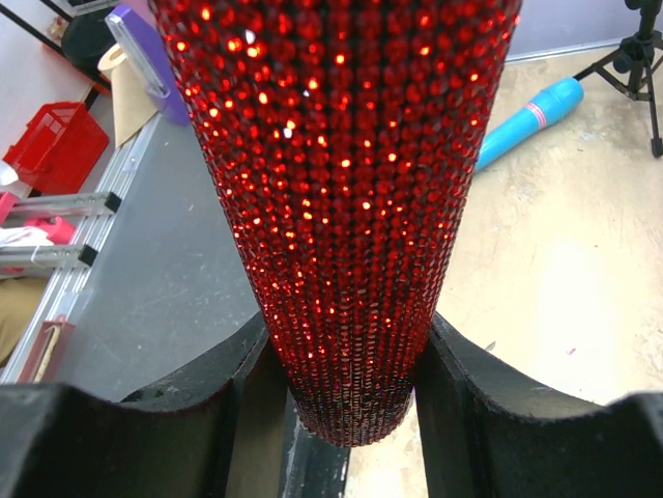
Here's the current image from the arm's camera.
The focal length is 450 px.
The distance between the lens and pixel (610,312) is 0.44 m.
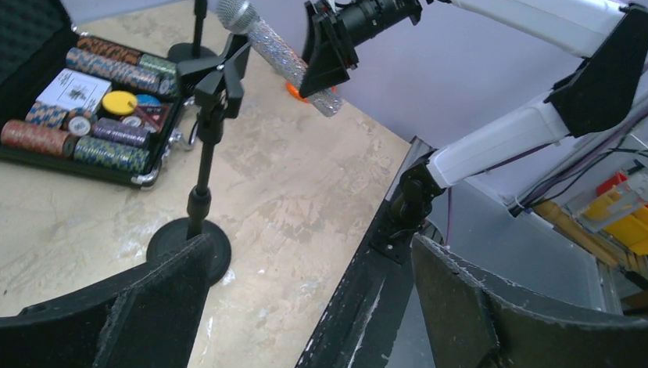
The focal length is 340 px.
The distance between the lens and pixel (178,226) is 0.47 m.
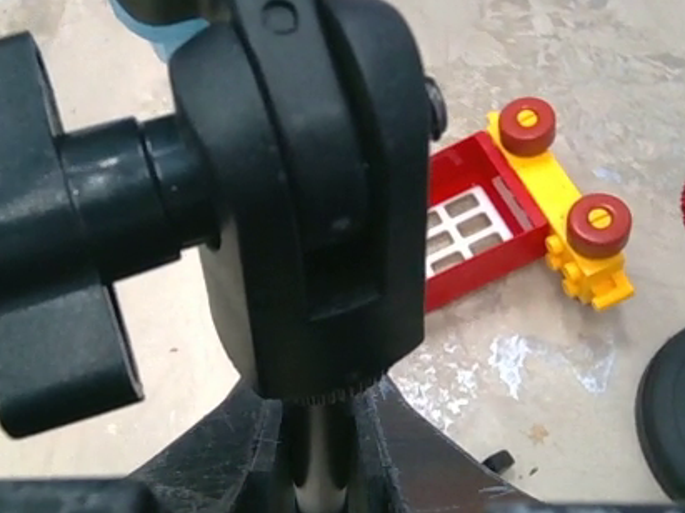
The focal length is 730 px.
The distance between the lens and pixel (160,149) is 0.08 m.
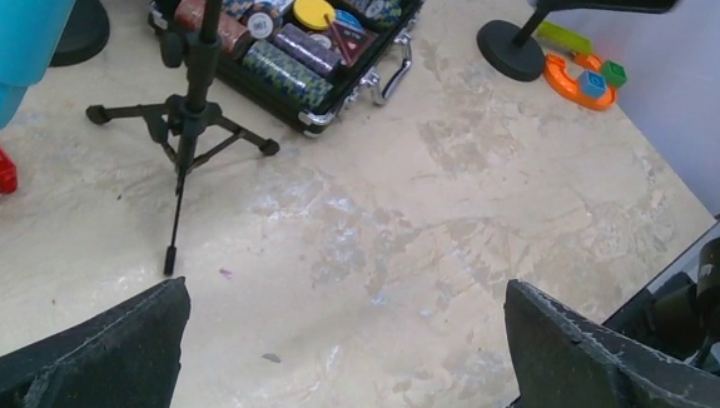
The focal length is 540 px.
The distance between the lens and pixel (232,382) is 0.41 m.
